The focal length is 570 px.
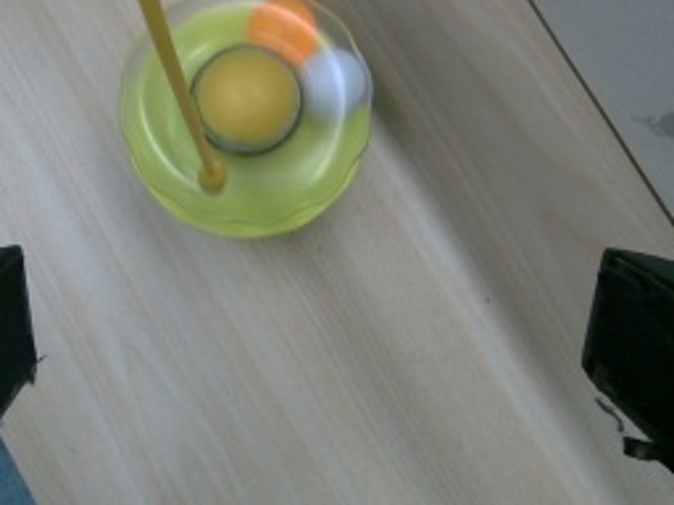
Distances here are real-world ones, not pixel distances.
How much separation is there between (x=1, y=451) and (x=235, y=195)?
18.4cm

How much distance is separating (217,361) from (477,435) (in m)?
0.11

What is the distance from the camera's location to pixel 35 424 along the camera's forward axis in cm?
22.2

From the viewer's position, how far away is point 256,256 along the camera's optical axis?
0.23m

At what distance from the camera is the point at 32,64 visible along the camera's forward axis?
0.23 metres

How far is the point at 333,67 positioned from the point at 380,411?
0.14m

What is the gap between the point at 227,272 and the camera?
0.763ft

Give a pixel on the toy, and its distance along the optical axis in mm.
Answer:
(246, 111), 178 mm

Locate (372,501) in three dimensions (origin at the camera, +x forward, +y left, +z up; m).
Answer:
(0.234, -0.013, -0.098)

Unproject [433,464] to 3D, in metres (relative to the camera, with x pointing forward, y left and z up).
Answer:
(0.238, -0.037, -0.084)

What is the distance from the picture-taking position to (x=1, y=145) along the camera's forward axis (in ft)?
0.74

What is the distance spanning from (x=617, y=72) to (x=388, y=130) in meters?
0.09

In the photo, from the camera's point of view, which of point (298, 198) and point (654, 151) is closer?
point (298, 198)

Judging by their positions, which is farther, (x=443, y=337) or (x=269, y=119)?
(x=443, y=337)

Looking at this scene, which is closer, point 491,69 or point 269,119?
point 269,119

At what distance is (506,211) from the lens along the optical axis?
9.66 inches

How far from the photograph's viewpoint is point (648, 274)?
0.273 ft

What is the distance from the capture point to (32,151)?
22.7 cm
